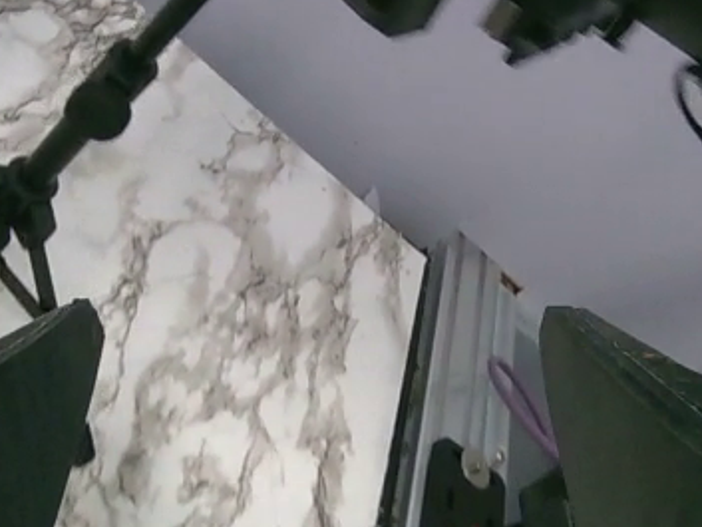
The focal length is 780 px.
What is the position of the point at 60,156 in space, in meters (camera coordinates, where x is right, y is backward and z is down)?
(-0.114, -0.303, -0.042)

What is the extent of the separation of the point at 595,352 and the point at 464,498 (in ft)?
1.46

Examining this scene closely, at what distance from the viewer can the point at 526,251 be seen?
2.269ft

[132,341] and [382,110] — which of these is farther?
[382,110]

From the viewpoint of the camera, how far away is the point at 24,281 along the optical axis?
38.5 centimetres

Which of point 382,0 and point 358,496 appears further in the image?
point 358,496

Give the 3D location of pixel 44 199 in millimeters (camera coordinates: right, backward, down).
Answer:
(-129, -328, -27)

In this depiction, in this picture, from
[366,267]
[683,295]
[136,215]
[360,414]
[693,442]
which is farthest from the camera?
[683,295]

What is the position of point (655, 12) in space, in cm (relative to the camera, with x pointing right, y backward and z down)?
(6.6, -16.5, -5.4)

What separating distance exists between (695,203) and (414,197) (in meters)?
0.23

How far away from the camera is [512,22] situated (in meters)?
0.17

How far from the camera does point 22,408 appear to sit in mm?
114

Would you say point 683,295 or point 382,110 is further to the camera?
point 683,295

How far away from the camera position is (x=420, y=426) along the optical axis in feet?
1.80

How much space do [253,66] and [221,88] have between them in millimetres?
51

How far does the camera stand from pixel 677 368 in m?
0.11

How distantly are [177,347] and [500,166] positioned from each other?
319 mm

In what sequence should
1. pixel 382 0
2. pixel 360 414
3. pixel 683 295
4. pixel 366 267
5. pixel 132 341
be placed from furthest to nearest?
pixel 683 295, pixel 366 267, pixel 360 414, pixel 132 341, pixel 382 0

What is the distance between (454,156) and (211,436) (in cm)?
31.9

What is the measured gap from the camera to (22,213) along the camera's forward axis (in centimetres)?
32.7

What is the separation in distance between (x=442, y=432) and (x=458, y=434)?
1.8 centimetres

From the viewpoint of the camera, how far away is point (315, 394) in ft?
1.61

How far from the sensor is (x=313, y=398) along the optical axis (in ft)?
1.60
